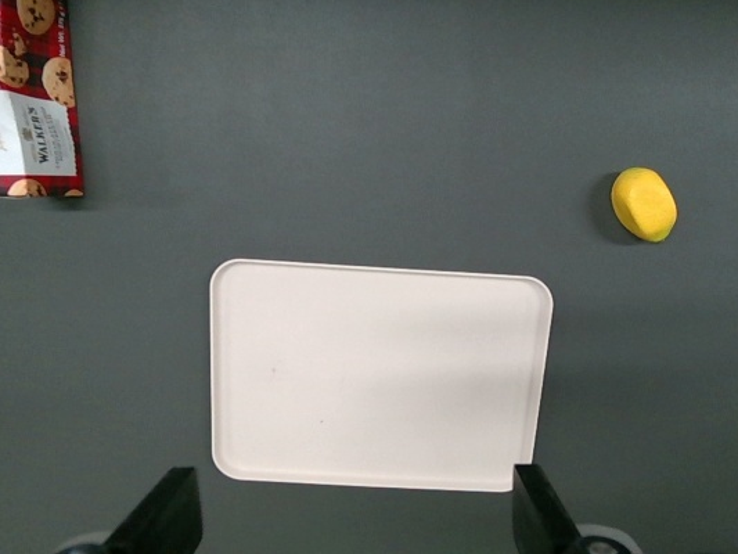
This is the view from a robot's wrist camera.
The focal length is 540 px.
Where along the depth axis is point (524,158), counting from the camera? 56.5cm
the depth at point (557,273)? 58.6cm
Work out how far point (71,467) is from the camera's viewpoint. 64.5cm
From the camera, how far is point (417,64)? 55.1cm
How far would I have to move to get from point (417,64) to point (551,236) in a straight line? 22.9cm
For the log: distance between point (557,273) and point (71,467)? 61.2cm
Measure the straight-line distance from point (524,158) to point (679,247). 20.1cm
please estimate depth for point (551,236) 57.9cm
